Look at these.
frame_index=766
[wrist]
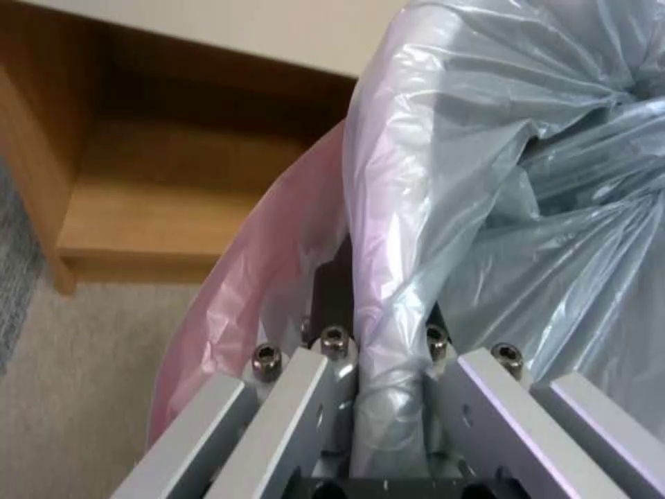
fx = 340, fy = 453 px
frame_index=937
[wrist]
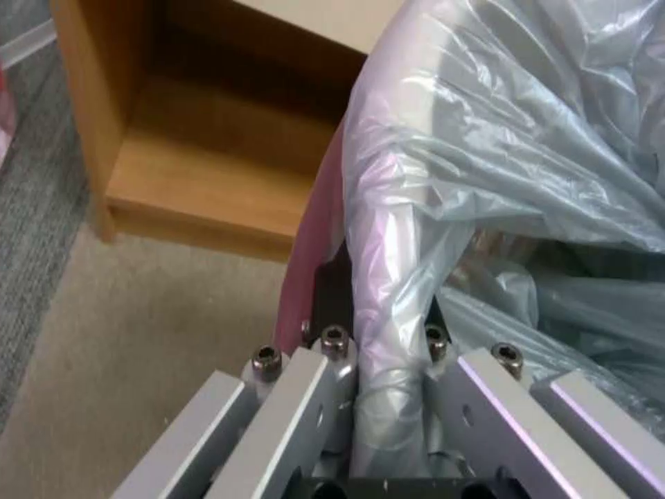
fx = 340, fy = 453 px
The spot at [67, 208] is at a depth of 42.1 cm.
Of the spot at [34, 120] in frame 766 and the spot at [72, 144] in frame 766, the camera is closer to the spot at [34, 120] in frame 766.
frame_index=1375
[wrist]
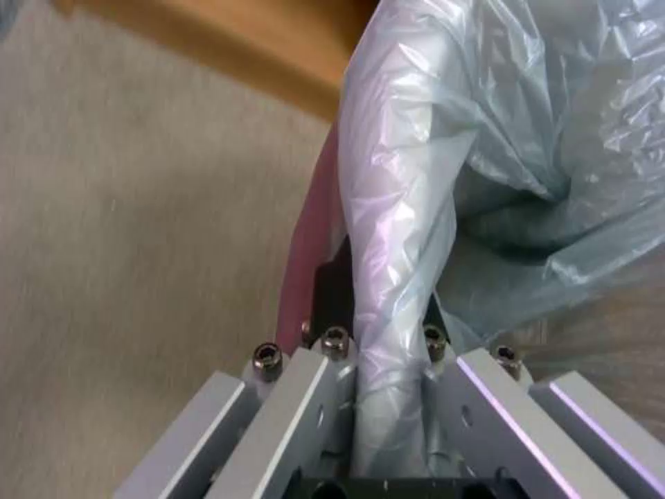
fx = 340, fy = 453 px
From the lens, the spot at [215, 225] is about 39.0 cm away.
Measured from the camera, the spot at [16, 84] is 34.4 cm away.
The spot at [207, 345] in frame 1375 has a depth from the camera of 34.8 cm.
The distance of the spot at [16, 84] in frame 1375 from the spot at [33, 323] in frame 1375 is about 19.5 cm.
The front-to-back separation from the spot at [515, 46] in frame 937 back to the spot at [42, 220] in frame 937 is 28.7 cm.
